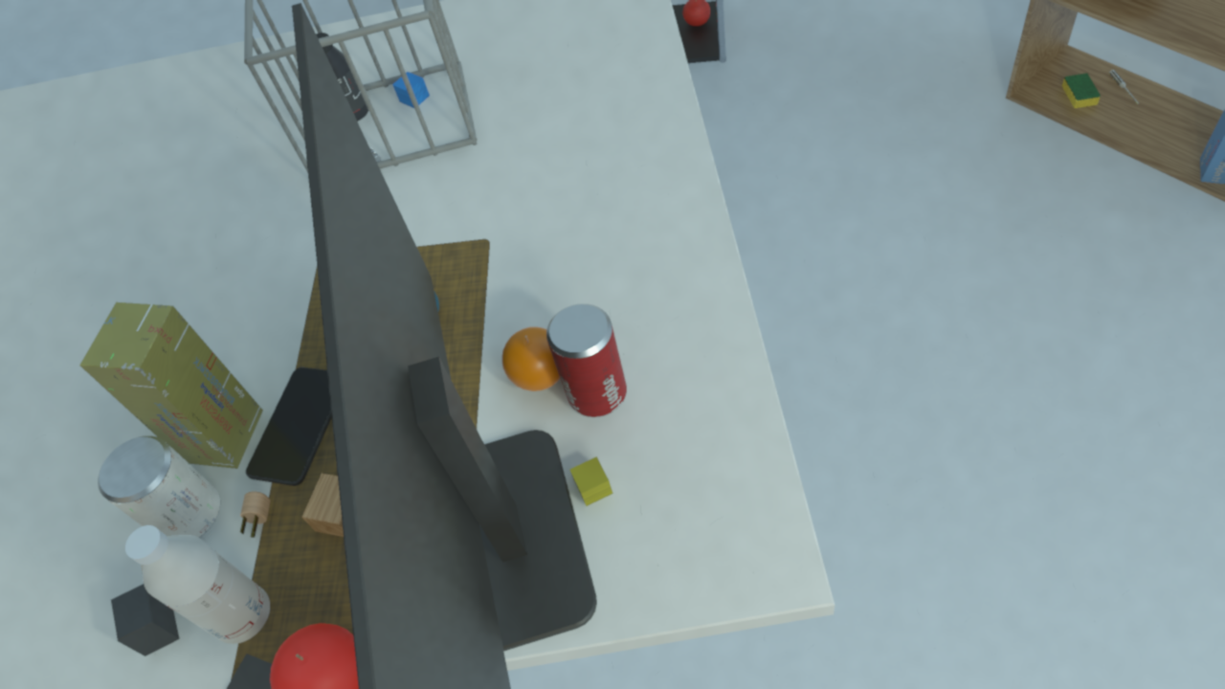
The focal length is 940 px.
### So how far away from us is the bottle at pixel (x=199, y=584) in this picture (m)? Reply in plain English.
It's 0.827 meters away.

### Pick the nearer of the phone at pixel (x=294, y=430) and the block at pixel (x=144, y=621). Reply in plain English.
The nearer one is the block.

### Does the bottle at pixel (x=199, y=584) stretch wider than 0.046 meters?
yes

